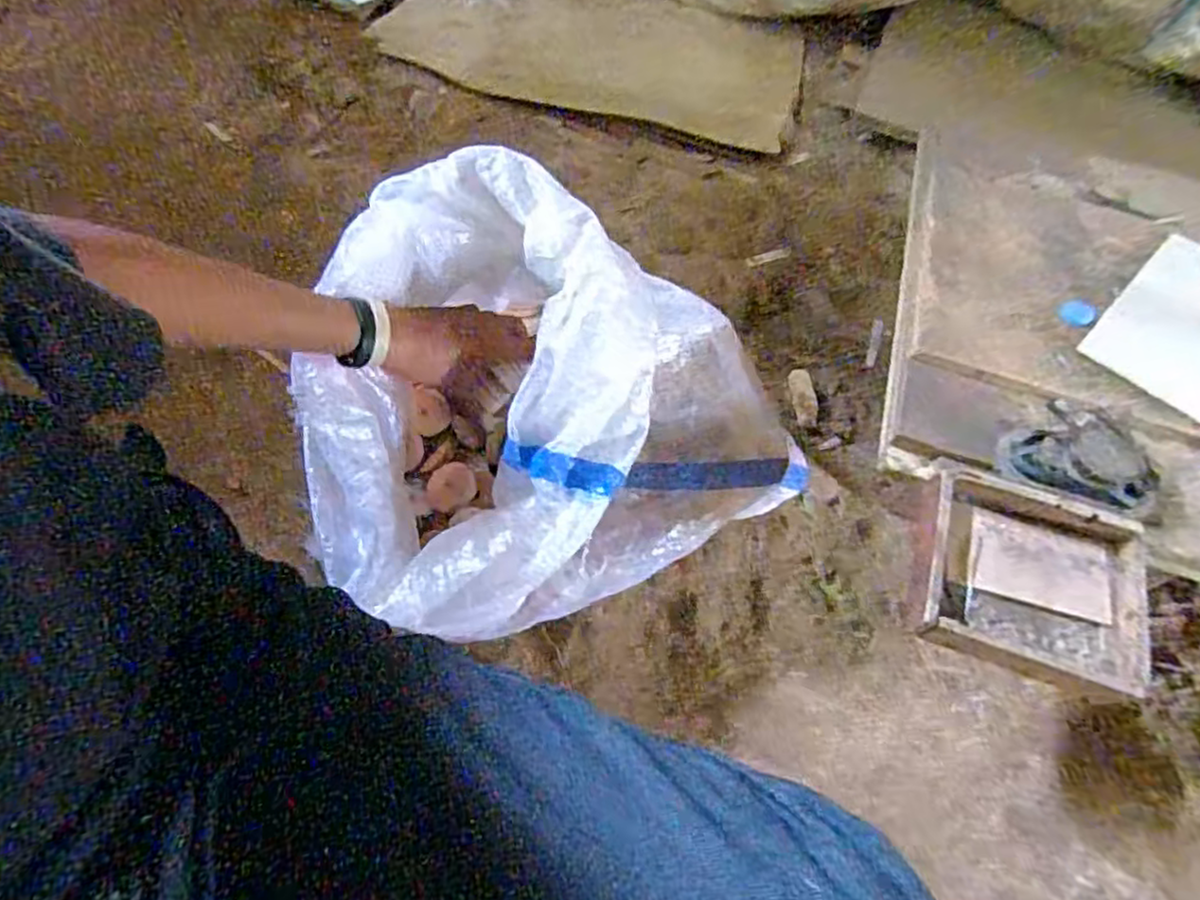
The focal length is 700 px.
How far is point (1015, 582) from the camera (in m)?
0.528
